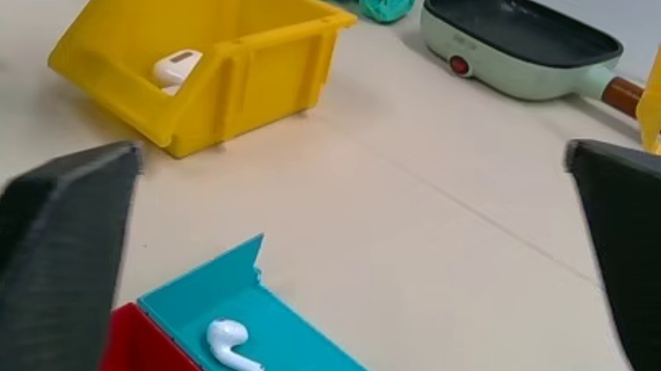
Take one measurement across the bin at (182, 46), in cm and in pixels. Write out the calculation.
Physical size ≈ 18.1 cm
Edges: (89, 3), (311, 107)
Size in the image = √((311 - 89)² + (107 - 3)²) = 245 px
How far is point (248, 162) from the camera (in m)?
0.44
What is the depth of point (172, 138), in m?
0.41
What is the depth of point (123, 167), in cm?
9.5
